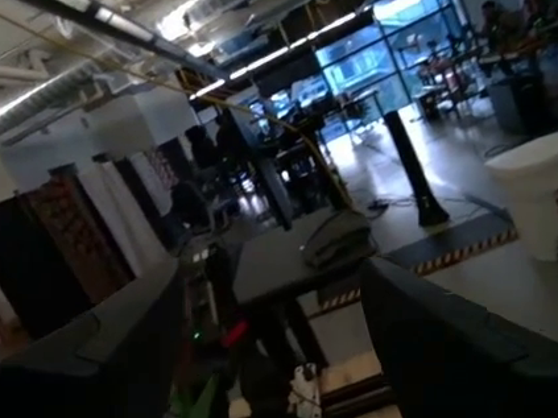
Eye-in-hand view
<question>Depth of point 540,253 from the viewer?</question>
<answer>around 258.5 cm</answer>
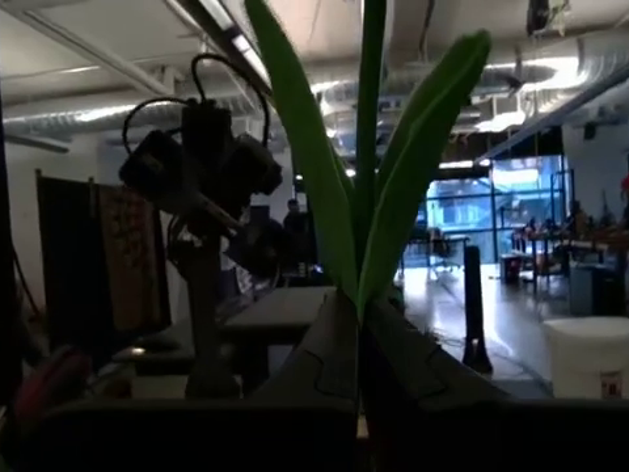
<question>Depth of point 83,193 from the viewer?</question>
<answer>around 346.7 cm</answer>
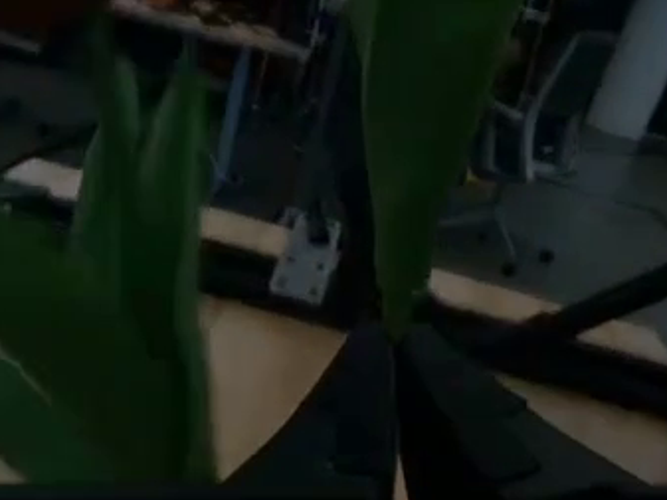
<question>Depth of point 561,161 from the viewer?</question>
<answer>around 307.6 cm</answer>
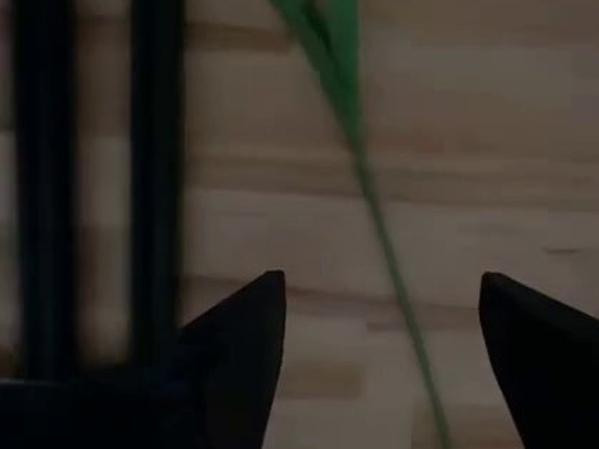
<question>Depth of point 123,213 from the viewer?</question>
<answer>around 25.7 cm</answer>
